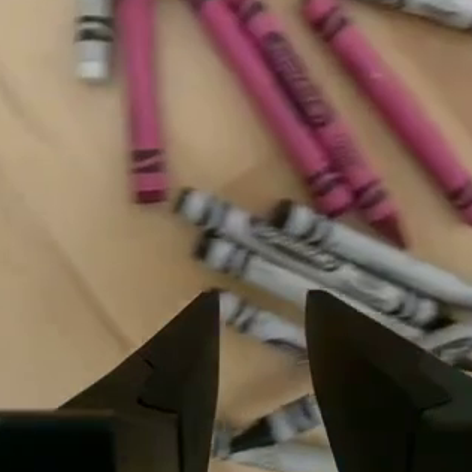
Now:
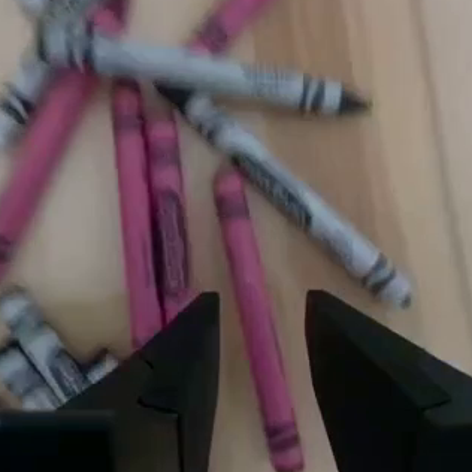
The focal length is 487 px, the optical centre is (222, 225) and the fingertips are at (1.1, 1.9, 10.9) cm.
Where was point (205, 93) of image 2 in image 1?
out of view
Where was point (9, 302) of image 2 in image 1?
[192, 201]
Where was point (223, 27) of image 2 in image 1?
out of view
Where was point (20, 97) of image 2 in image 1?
[98, 19]
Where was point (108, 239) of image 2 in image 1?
[236, 108]
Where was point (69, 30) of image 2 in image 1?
out of view
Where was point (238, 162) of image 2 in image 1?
out of view
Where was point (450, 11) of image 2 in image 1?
out of view
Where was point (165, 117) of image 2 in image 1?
out of view
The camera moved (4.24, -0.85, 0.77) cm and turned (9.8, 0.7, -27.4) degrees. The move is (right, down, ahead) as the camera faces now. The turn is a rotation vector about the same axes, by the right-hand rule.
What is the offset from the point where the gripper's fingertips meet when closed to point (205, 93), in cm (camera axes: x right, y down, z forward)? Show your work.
Match in image 1: out of view, so can't triangulate
Depth ≈ 12.9 cm
Right of the camera = (x - centre x) · depth / focal length = (205 - 222) · 12.9 / 487 = -0.5 cm
Down from the camera = (y - centre y) · depth / focal length = (93 - 225) · 12.9 / 487 = -3.5 cm
Offset = (right, down, depth) - fingertips = (-0.5, -3.5, 12.9) - (1.1, 1.9, 10.9) = (-1.6, -5.4, 2.0) cm
Between the fingers? no
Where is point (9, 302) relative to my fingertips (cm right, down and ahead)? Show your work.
Match in image 1: (192, 201)
Lens distortion: small
With the camera's turn undone = (192, 201) rotated by (-9.8, -0.7, 27.4) degrees = (181, 269)
Parallax in x = 181 - 9 = 172 px
Pixels from centre = 181 - 222 = -41 px
Depth = (focal length · move right - pixels from centre · move ahead) / parallax = (487 · 4.24 - (-41) · 0.77) / 172 = (2064.88 - (-31.57)) / 172 = 2096.45 / 172 = 12.2 cm
Right of the camera = (x - centre x) · depth / focal length = (9 - 222) · 12.2 / 487 = -5.3 cm
Down from the camera = (y - centre y) · depth / focal length = (302 - 225) · 12.2 / 487 = 1.9 cm
Offset = (right, down, depth) - fingertips = (-5.3, 1.9, 12.2) - (1.1, 1.9, 10.9) = (-6.4, 0.0, 1.3) cm
Between the fingers? no
